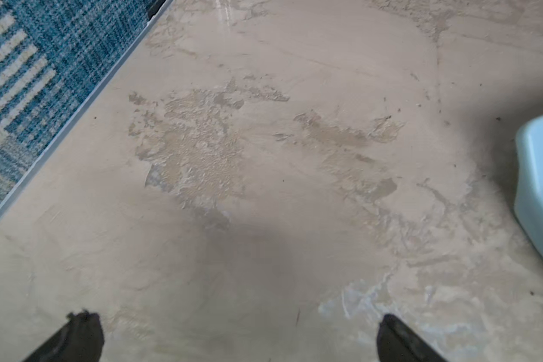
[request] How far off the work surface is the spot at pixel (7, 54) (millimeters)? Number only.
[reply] 40
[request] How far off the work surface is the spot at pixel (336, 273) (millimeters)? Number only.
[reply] 0
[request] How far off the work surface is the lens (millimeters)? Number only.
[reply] 176
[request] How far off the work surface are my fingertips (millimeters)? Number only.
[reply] 69
